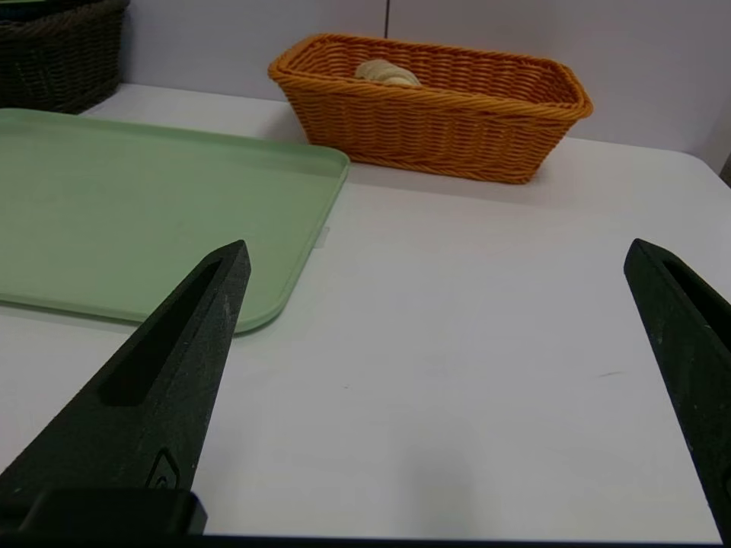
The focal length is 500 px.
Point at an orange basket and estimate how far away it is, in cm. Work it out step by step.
Position in the image: (435, 121)
Edges: (276, 84), (571, 128)
Apparent size = sqrt((571 - 276)^2 + (128 - 84)^2) = 298 px
Actual size: about 26.1 cm
Depth = focal length * actual size / apparent size = 500 * 26.1 / 298 = 43.8 cm
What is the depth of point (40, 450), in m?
0.065
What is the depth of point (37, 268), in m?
0.320
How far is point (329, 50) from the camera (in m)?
0.567
